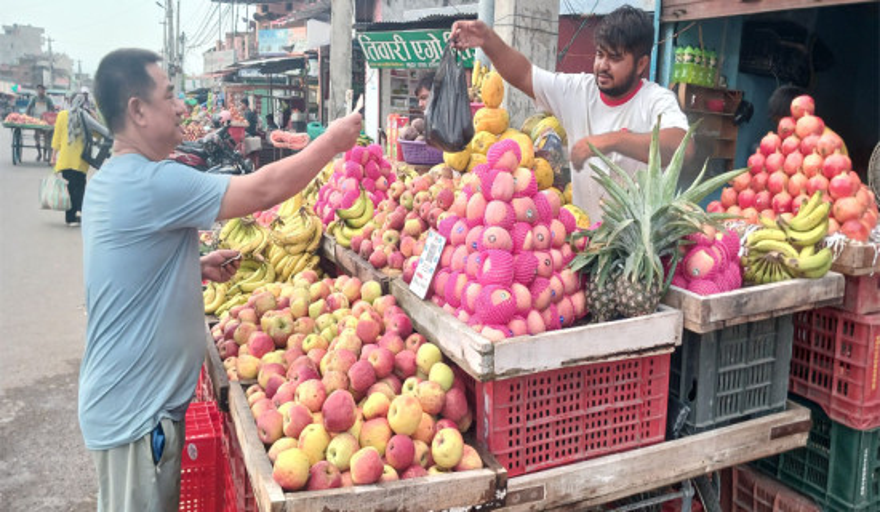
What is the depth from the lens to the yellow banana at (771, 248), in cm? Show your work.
Opposite edges: (750, 247), (798, 254)
True span across the line of sight: about 20.5 cm
Apparent span = sqrt((798 - 750)^2 + (254 - 247)^2) = 49 px
Focal length: about 660 px
Depth = focal length * true span / apparent span = 660 * 20.5 / 49 = 276.1 cm
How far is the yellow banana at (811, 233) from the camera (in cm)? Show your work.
Opposite edges: (789, 239), (828, 226)
True span across the line of sight: about 17.4 cm
Apparent span = sqrt((828 - 789)^2 + (239 - 226)^2) = 41 px
Depth = focal length * true span / apparent span = 660 * 17.4 / 41 = 280.1 cm
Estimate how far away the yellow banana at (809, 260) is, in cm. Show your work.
Opposite edges: (784, 260), (832, 262)
True span across the line of sight: about 19.3 cm
Apparent span = sqrt((832 - 784)^2 + (262 - 260)^2) = 48 px
Depth = focal length * true span / apparent span = 660 * 19.3 / 48 = 265.4 cm
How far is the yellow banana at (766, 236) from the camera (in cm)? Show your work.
Opposite edges: (746, 239), (785, 234)
True span across the line of sight: about 17.2 cm
Apparent span = sqrt((785 - 746)^2 + (239 - 234)^2) = 39 px
Depth = focal length * true span / apparent span = 660 * 17.2 / 39 = 291.1 cm
